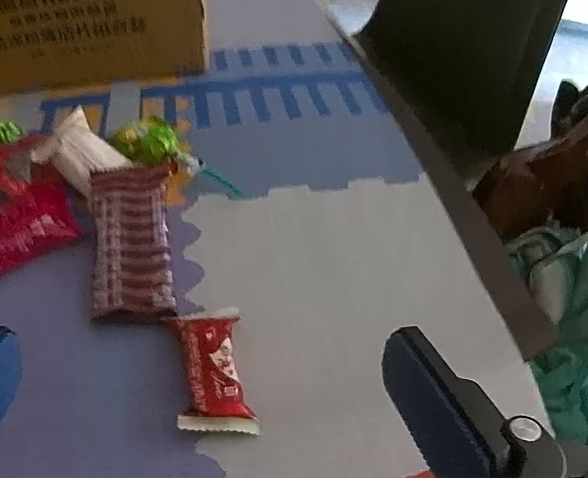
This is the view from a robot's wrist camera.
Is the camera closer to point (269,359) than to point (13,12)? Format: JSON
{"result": true}
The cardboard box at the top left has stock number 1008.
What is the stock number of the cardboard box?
1008
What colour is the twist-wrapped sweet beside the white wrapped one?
The twist-wrapped sweet is green.
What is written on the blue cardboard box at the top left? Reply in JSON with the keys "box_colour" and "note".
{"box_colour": "brown", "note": "The cardboard box is brown, not blue, and the dark printing on it is too blurry to read reliably."}
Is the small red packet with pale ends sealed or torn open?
Sealed
